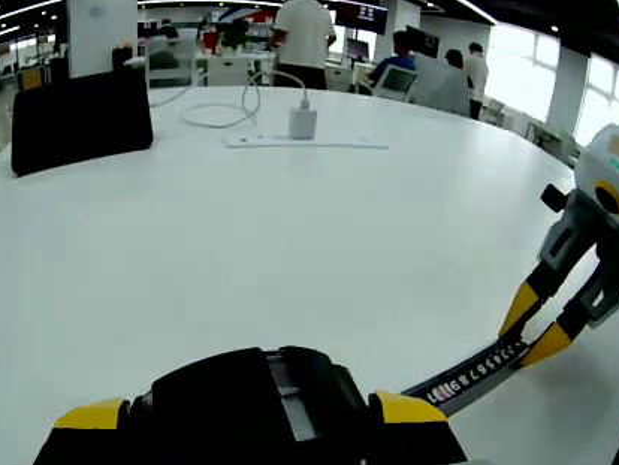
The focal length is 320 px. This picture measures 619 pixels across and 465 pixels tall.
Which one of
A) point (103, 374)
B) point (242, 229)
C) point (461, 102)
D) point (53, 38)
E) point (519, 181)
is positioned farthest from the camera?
point (53, 38)

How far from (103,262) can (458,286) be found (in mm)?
300

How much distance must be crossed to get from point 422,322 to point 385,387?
0.222ft

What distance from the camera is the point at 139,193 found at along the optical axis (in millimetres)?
302

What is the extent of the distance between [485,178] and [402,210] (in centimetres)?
30.4

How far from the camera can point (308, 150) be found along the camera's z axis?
471 millimetres

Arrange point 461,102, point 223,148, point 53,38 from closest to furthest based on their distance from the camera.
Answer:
point 223,148 < point 461,102 < point 53,38

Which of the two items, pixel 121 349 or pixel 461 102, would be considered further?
pixel 461 102

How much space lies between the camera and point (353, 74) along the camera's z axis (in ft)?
10.405

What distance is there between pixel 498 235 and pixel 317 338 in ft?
0.976

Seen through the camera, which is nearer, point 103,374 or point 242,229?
point 103,374

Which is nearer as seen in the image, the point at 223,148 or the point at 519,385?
the point at 519,385

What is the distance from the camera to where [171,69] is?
2384mm

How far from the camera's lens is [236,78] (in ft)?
9.509

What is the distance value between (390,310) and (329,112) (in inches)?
22.97

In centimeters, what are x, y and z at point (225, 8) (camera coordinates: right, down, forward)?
(-147.1, -442.1, 494.6)

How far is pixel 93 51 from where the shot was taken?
322.1 centimetres

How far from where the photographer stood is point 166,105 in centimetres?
62.4

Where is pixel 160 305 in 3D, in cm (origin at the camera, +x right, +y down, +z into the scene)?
(-9.8, 4.9, 19.1)

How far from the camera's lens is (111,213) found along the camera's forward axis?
0.869 ft

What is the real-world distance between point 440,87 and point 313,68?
1.026 metres

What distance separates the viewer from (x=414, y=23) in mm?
5018

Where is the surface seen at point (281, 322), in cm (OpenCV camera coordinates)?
(-1.7, 5.8, 20.1)
